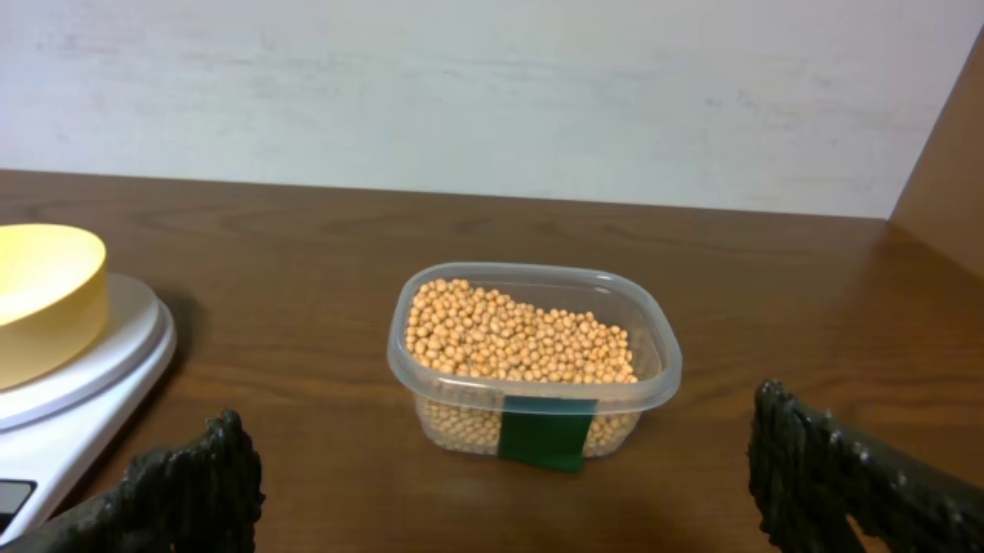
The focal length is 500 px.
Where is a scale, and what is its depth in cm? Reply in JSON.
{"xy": [66, 412], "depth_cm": 26.7}
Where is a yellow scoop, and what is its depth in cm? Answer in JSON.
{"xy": [53, 254], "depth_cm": 30.9}
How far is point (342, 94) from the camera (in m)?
0.544
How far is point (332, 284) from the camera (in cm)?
43.2
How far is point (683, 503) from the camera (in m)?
0.276
